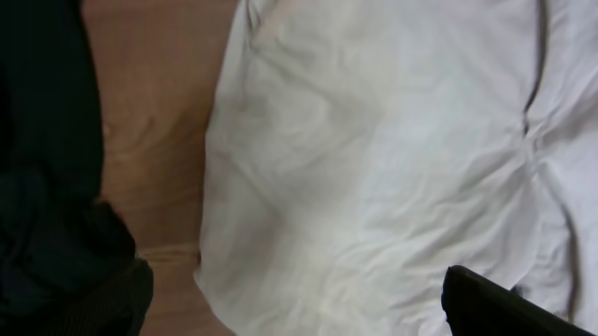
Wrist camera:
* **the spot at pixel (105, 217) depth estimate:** 27.7 cm.
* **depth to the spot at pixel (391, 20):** 26.3 cm.
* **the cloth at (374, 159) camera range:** 28.9 cm.
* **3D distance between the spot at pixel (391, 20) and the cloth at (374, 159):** 12.4 cm.
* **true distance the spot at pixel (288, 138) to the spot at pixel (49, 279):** 24.6 cm.
